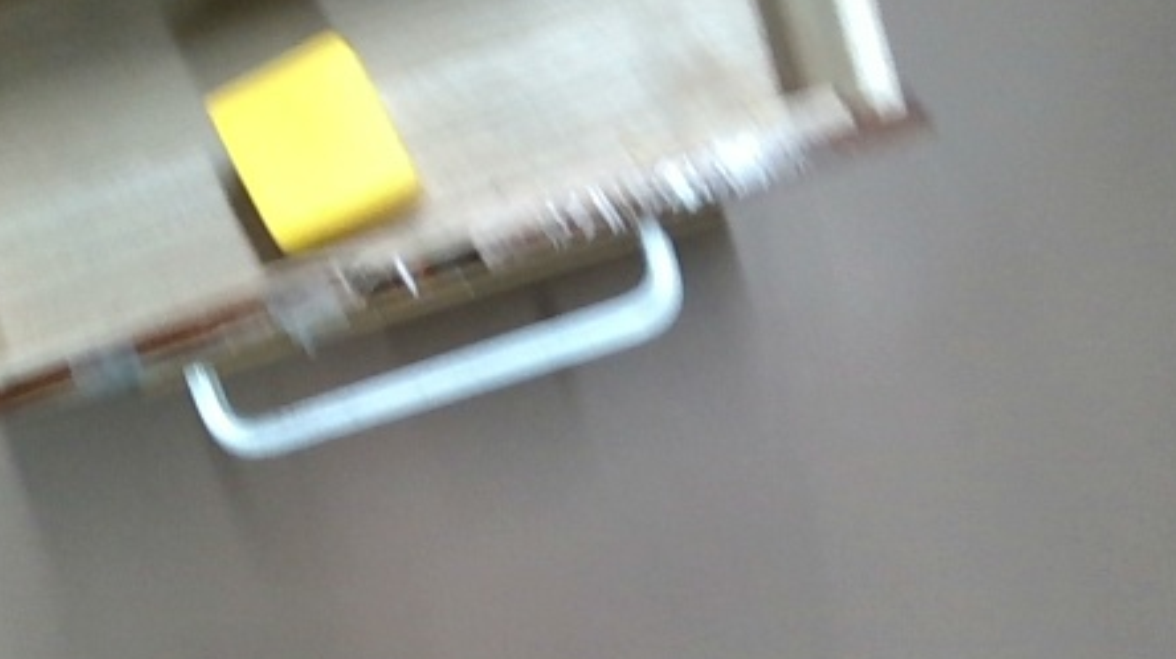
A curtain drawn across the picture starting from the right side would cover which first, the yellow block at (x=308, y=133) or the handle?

the handle

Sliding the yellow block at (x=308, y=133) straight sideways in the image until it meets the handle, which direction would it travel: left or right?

right

